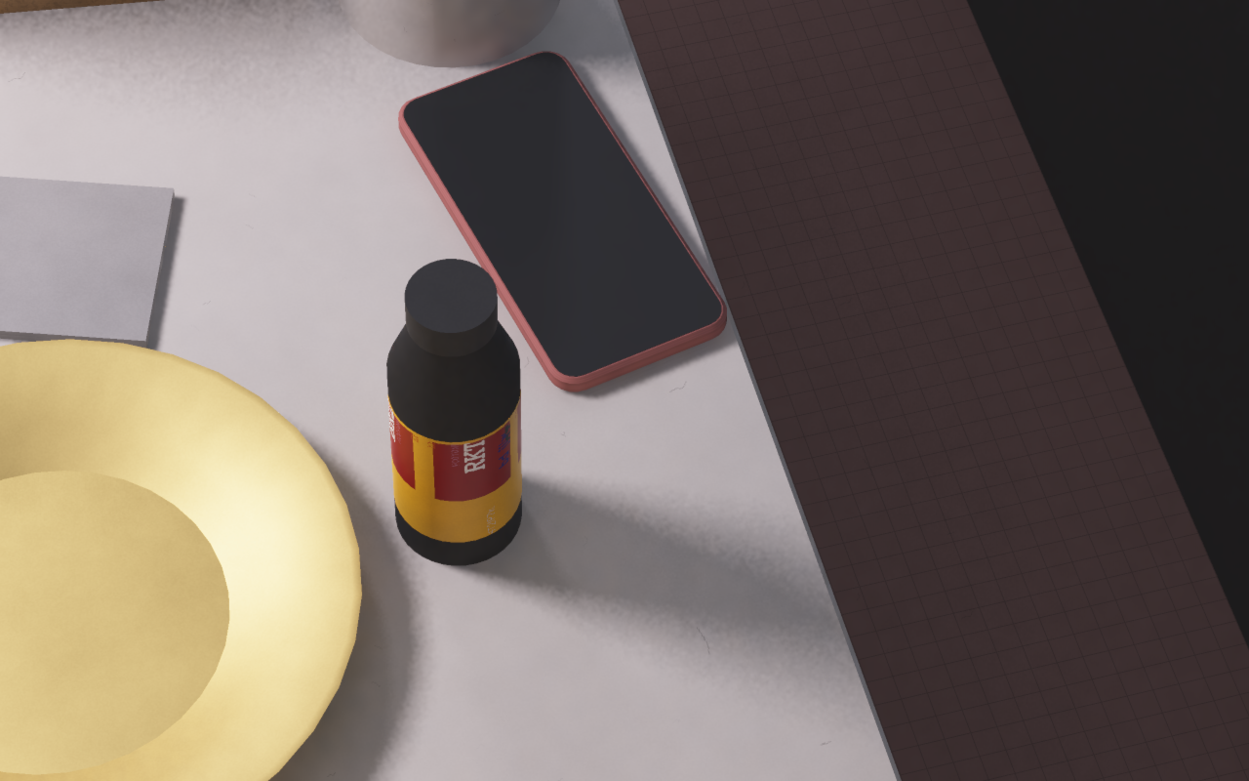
**the phone at (562, 221) further than 0.8 metres from cam**
Yes

**I'd like to know the distance between the bottle at (455, 418) and the phone at (562, 221). Measure in m.**
About 0.17 metres

**If I'm looking through this camera, how far away is the bottle at (455, 418)? Measure in m.**
About 1.23 metres

